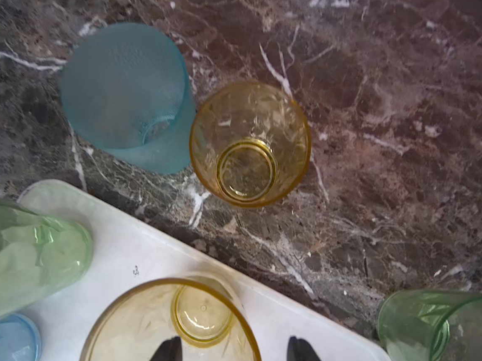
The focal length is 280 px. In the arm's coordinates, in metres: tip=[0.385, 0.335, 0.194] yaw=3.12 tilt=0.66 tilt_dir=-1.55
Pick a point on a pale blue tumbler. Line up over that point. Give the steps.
Pale blue tumbler: at (125, 87)
Going straight down, the gripper lands at: (235, 289)
Error right in the image ≈ -0.066 m
Error up in the image ≈ 0.128 m
Image right, in the arm's axes = (cos(yaw), sin(yaw)) = (cos(3.12), sin(3.12)) = (-1.000, 0.022)
Image up, in the arm's axes = (-sin(yaw), cos(yaw)) = (-0.022, -1.000)
Move = error right * image right + error up * image up = -0.066 * (-1.000, 0.022) + 0.128 * (-0.022, -1.000) = (0.063, -0.129) m
New position = tip + move = (0.385, 0.335) + (0.063, -0.129) = (0.448, 0.206) m
Length of the move = sqrt(0.063^2 + (-0.129)^2) = 0.144 m
Already lined up (within 0.02 m)? 0.144 >= 0.02, so no
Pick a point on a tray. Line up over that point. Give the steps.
Tray: at (136, 254)
Going straight down, the gripper lands at: (235, 289)
Error right in the image ≈ -0.095 m
Error up in the image ≈ 0.031 m
Image right, in the arm's axes = (cos(yaw), sin(yaw)) = (cos(3.12), sin(3.12)) = (-1.000, 0.022)
Image up, in the arm's axes = (-sin(yaw), cos(yaw)) = (-0.022, -1.000)
Move = error right * image right + error up * image up = -0.095 * (-1.000, 0.022) + 0.031 * (-0.022, -1.000) = (0.094, -0.033) m
New position = tip + move = (0.385, 0.335) + (0.094, -0.033) = (0.479, 0.302) m
Length of the move = sqrt(0.094^2 + (-0.033)^2) = 0.100 m
Already lined up (within 0.02 m)? 0.100 >= 0.02, so no
